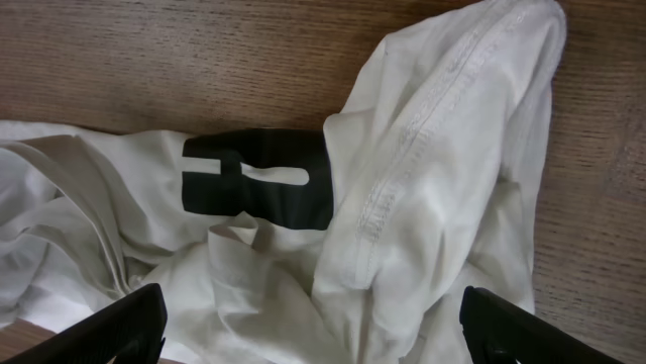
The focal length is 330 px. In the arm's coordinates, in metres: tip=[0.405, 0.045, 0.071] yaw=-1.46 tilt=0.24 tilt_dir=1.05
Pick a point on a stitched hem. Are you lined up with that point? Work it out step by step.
Stitched hem: pixel (424, 131)
Spot straight below the gripper: (337, 244)
Error right in the picture ≈ 0.029 m
Error up in the picture ≈ 0.044 m
Picture right, in the arm's axes = (cos(yaw), sin(yaw)) = (cos(-1.46), sin(-1.46)) = (0.111, -0.994)
Picture up, in the arm's axes = (-sin(yaw), cos(yaw)) = (0.994, 0.111)
Move = error right × picture right + error up × picture up = 0.029 × (0.111, -0.994) + 0.044 × (0.994, 0.111) = (0.047, -0.024) m
Target = tip + move = (0.405, 0.045) + (0.047, -0.024) = (0.452, 0.021) m
Length of the move = √(0.047² + (-0.024)²) = 0.053 m
Lined up (within 0.02 m)? 0.053 ≥ 0.02, so no
